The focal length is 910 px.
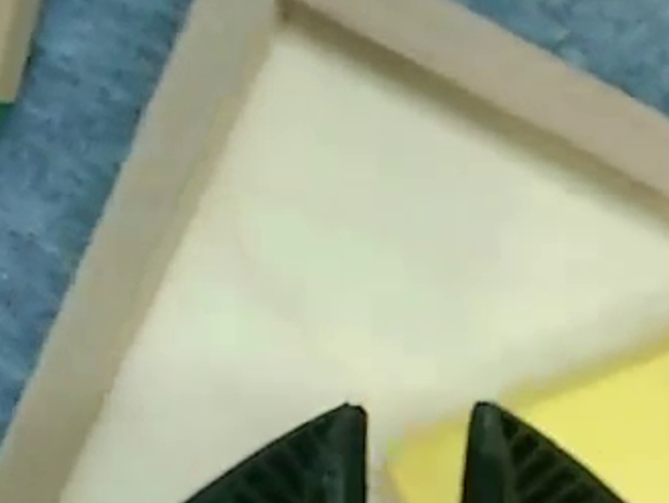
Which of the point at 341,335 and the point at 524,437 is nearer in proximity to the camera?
the point at 524,437

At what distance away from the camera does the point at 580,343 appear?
0.443 feet

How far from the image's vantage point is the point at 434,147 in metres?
0.133

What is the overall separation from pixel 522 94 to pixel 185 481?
0.080 meters

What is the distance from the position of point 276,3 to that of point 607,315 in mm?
66

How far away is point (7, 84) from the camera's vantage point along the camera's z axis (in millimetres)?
137

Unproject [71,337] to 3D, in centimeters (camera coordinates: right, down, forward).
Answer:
(-3.9, 1.3, 14.0)

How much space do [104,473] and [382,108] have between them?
7.3 cm

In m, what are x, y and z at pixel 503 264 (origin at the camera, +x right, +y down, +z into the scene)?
(0.025, 0.002, 0.135)

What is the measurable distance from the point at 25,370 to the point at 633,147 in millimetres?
100

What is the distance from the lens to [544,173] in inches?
5.18

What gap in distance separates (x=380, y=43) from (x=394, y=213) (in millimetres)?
25

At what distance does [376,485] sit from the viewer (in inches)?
5.67

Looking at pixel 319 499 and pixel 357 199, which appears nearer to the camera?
pixel 319 499

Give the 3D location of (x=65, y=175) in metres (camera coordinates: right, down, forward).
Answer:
(-0.040, -0.011, 0.144)

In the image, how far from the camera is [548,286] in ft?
0.441

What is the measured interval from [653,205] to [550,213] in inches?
0.59

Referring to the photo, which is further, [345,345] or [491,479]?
[345,345]

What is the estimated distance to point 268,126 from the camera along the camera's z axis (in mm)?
136

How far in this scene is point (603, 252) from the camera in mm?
132

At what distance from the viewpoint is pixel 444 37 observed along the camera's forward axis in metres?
0.124
